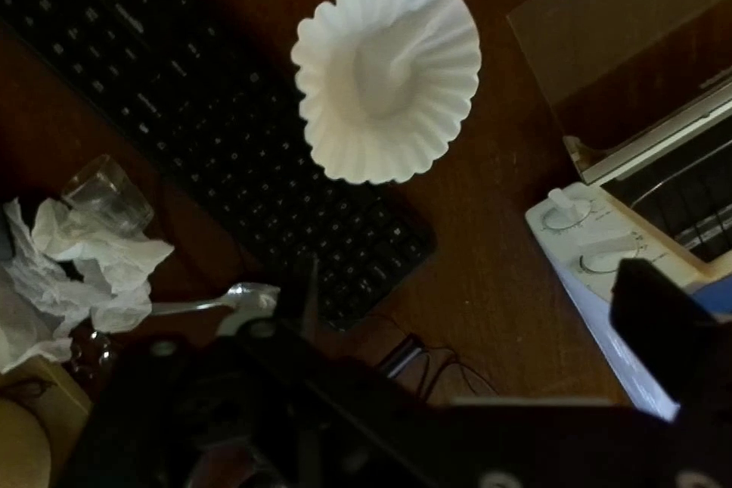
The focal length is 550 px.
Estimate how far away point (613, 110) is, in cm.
50.7
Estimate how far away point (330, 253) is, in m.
0.523
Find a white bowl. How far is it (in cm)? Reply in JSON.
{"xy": [386, 54], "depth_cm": 47.3}
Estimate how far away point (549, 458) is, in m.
0.084
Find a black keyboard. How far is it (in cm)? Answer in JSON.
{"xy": [110, 13], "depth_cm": 43.0}
